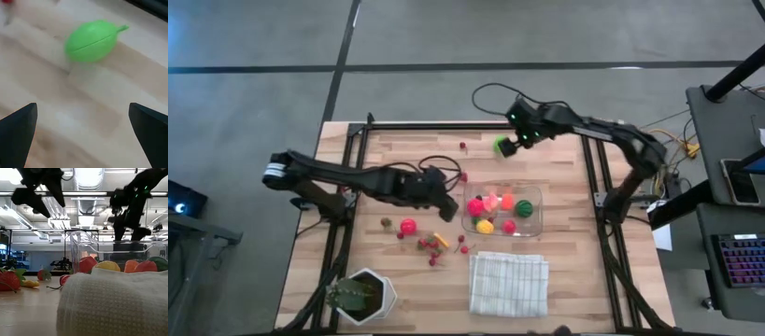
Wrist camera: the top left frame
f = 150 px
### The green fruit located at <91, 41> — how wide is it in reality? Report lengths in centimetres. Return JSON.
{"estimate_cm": 4.8}

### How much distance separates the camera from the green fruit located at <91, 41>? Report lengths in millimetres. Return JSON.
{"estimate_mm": 180}

